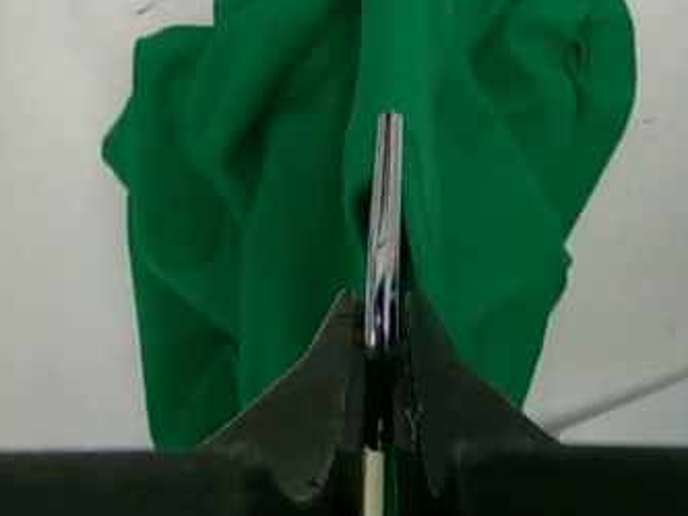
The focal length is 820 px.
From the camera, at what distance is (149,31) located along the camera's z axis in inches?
15.67

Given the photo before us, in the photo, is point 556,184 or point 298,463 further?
point 556,184

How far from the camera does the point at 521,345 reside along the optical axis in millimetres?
340

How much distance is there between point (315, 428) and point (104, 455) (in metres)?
0.052

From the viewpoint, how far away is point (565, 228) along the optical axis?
0.368 metres

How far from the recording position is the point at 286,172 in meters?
0.288

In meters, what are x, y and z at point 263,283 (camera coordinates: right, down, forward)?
(-0.027, 0.008, 0.281)

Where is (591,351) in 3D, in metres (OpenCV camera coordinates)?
(0.109, 0.041, 0.358)

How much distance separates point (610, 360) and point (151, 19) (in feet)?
0.891

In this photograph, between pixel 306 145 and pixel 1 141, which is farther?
pixel 1 141

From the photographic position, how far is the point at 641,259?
1.201ft

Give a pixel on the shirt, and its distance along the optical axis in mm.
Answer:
[482, 180], 325 mm

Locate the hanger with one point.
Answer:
(381, 213)

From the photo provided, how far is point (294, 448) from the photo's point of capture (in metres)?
0.081

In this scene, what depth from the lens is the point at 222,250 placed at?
1.069ft

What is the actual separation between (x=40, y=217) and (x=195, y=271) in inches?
3.83

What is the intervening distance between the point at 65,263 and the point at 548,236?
0.702 feet

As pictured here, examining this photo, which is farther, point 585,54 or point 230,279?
point 585,54

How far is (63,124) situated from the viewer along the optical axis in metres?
0.389
